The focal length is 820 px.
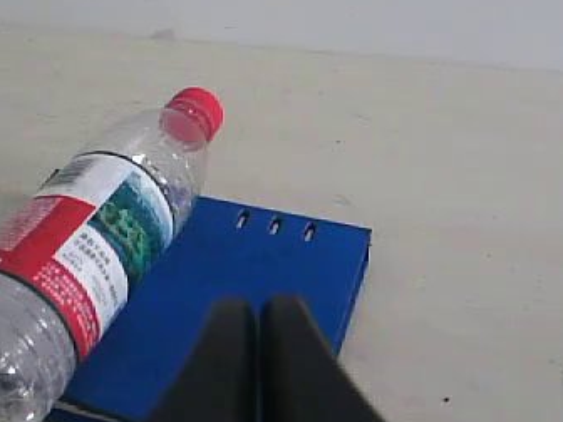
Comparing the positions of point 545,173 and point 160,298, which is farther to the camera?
point 545,173

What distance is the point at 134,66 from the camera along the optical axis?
662 millimetres

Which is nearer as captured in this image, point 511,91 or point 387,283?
point 387,283

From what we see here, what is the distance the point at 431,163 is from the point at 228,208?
0.512 ft

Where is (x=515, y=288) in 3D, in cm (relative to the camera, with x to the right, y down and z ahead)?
(12.4, 4.1, 44.9)

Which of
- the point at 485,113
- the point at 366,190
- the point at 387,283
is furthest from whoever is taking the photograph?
the point at 485,113

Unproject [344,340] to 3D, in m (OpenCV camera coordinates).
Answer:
(0.030, 0.063, 0.412)

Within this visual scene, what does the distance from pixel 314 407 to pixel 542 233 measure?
42.9 cm

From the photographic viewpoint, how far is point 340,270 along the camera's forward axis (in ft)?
1.400

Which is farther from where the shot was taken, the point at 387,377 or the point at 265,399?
the point at 387,377

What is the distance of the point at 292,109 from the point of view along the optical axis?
606mm

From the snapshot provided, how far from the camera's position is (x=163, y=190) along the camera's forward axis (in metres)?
0.369

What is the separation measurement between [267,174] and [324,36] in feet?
0.641

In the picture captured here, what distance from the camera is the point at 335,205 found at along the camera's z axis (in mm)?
506

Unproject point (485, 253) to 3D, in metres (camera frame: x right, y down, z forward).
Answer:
(0.114, 0.023, 0.472)

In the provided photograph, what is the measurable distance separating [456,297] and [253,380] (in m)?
0.359

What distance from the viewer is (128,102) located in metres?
0.608

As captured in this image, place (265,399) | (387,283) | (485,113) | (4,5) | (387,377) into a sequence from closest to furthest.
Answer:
(265,399)
(387,377)
(387,283)
(485,113)
(4,5)

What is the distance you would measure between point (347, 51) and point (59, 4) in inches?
9.95

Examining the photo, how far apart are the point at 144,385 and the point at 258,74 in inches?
13.63

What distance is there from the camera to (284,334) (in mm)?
104

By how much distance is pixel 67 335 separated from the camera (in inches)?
11.61

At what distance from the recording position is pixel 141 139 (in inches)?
15.30
